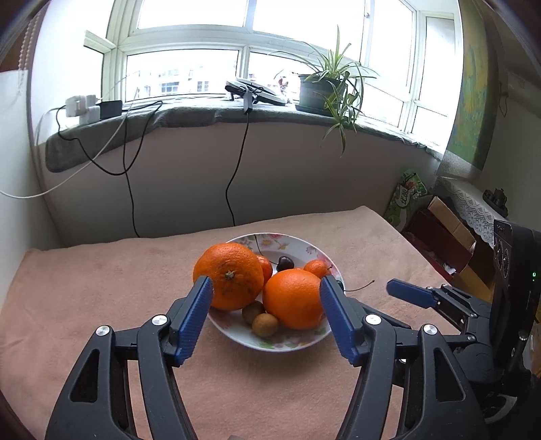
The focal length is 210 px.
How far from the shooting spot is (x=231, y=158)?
1.418 ft

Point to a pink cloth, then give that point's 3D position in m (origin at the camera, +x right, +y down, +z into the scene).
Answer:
(101, 288), at (-0.233, 0.089, 0.216)

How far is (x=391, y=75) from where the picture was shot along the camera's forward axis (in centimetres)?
118.0

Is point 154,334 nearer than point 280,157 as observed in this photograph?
Yes

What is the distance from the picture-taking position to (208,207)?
1.556ft

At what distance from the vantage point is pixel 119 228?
1.341 feet

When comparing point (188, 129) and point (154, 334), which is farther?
point (188, 129)

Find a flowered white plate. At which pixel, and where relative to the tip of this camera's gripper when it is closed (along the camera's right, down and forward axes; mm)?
(298, 340), offset (33, 83, 56)

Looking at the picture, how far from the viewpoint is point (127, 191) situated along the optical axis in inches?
14.72

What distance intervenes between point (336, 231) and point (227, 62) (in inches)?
43.78

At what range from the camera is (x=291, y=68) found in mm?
997

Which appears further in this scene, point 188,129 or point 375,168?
point 375,168

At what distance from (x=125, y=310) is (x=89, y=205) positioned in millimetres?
314

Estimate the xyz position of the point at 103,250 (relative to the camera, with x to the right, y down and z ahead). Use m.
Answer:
(-0.276, 0.043, 0.270)

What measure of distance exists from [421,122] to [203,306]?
2256mm

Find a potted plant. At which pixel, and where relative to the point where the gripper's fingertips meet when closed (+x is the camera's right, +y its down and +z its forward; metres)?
(325, 91), offset (0.158, -0.393, 0.330)

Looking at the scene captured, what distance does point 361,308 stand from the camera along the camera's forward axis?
0.085 meters

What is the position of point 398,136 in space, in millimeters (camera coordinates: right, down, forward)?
(470, -314, 582)

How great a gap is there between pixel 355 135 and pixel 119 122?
59.7cm

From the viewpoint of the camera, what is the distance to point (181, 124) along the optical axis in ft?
1.158
